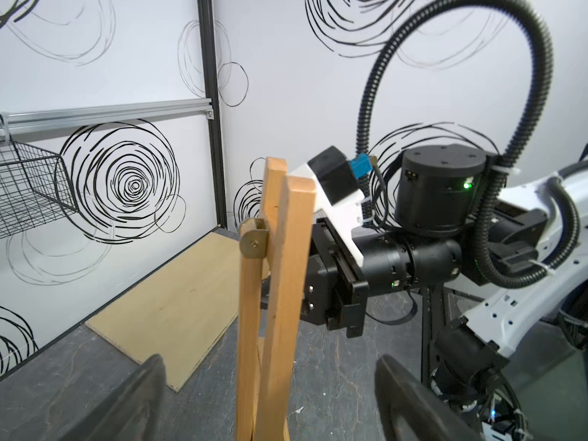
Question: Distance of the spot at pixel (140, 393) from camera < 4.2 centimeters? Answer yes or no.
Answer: no

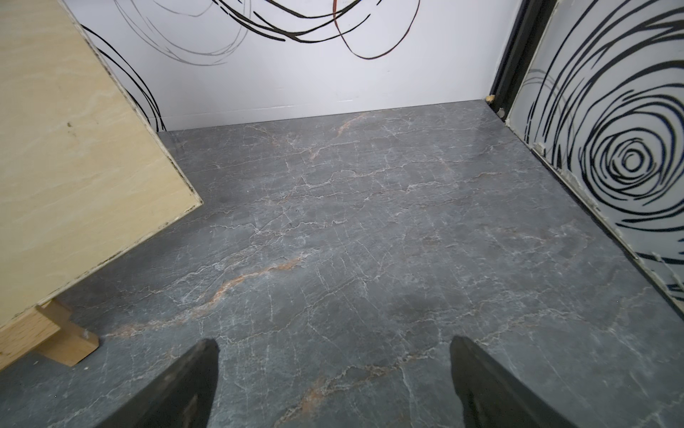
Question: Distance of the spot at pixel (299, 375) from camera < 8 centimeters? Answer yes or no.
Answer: no

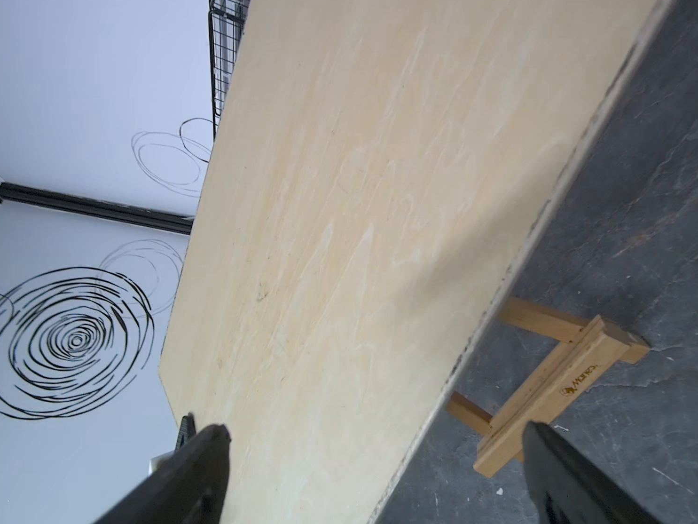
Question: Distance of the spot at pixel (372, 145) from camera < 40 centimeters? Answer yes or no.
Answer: yes

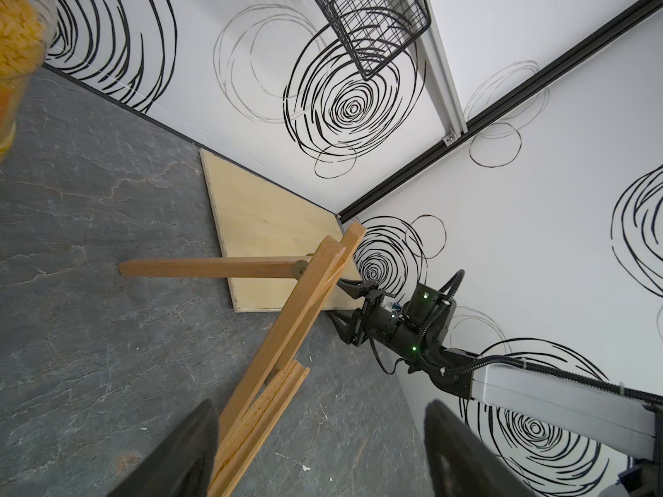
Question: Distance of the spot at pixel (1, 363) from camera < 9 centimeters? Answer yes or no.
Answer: no

